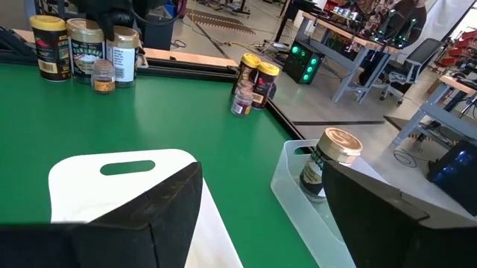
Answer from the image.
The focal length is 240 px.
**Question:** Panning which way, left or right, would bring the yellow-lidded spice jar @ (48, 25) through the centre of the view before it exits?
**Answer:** left

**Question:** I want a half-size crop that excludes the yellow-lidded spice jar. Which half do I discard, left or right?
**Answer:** left

